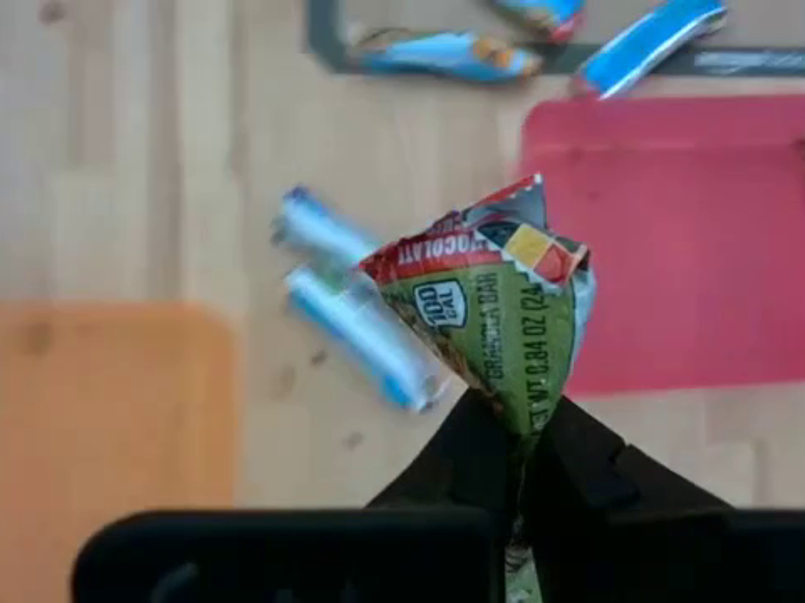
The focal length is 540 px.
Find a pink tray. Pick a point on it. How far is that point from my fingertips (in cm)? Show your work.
Where the fingertips would meet: pixel (507, 397), depth ≈ 10.9 cm
Pink tray: pixel (733, 200), depth ≈ 40.9 cm
Ahead = object depth - fingertip depth = 40.9 - 10.9 = 30.0 cm
Right of the fingertips ≈ 20.1 cm
Down from the fingertips ≈ -9.8 cm
Straight-line distance = √(ahead² + right² + down²) = √(30.0² + 20.1² + (-9.8)²) = 37.4 cm
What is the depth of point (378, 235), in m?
0.40
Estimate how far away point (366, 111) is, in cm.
40.2
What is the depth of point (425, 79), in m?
0.41
